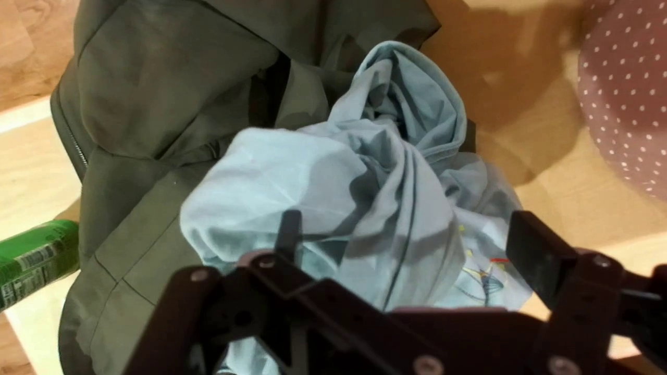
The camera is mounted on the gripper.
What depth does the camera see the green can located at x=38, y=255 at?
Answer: 15.2 in
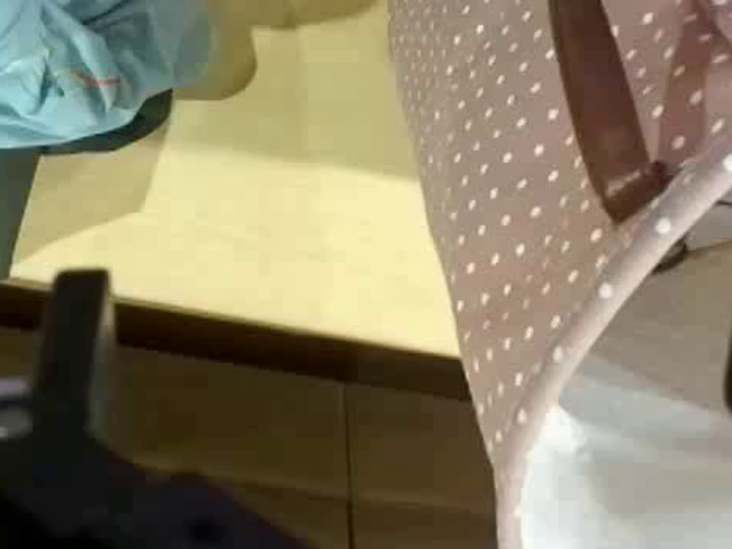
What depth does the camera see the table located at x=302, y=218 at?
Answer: 34.6 in
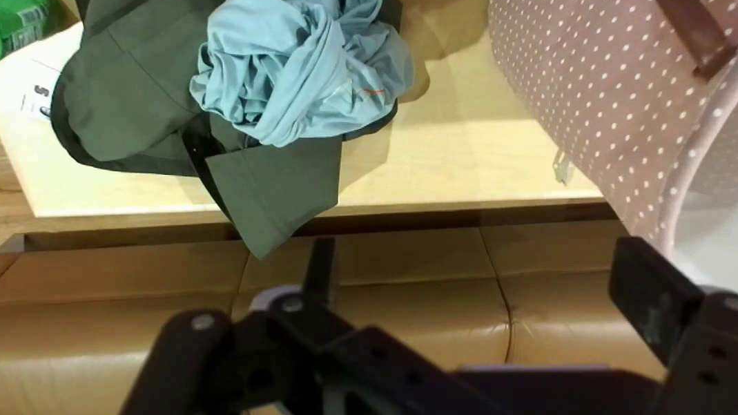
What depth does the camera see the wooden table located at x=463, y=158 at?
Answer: 32.3 in
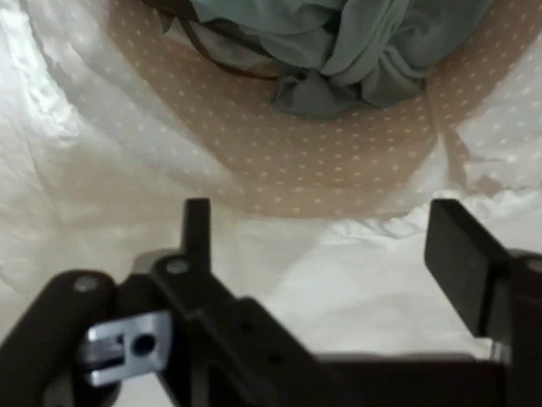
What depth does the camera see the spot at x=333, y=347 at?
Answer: 10.8 in
